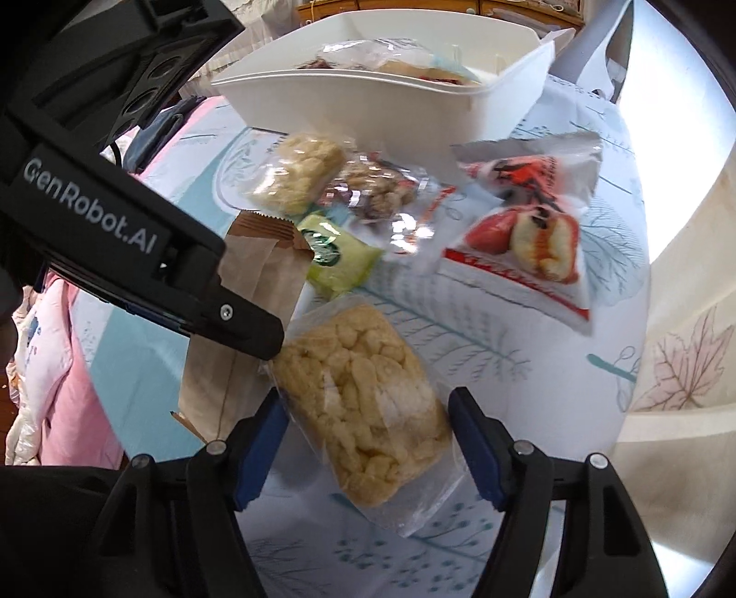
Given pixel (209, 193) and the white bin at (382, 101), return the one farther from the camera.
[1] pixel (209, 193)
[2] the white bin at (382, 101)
[1]
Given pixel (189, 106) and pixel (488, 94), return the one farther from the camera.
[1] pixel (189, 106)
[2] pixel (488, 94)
[1]
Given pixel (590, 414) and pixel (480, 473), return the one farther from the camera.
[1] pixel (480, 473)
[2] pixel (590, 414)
[2]
